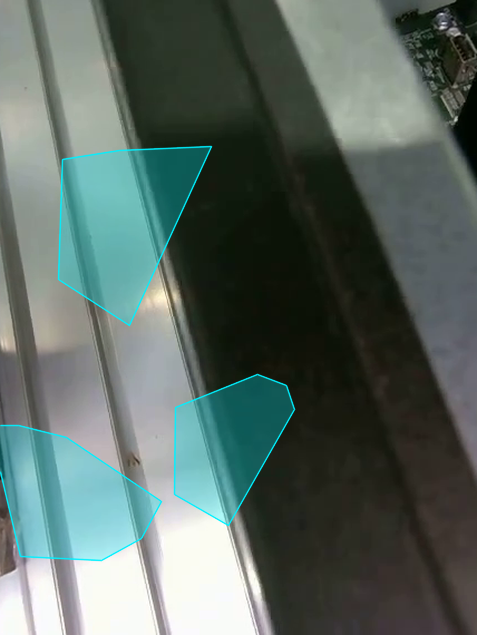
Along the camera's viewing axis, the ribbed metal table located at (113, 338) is 21.6 cm out.
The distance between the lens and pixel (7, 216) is 23.8 cm.
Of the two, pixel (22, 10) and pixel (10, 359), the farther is pixel (22, 10).
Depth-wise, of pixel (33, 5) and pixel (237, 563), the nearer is pixel (237, 563).
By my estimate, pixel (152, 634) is 18.0 cm from the camera.
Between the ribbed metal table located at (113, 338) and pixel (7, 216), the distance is 9.3 cm.
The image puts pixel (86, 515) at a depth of 19.5 cm.
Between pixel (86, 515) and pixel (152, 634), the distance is 5.6 cm.
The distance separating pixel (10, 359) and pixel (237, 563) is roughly 14.3 cm.
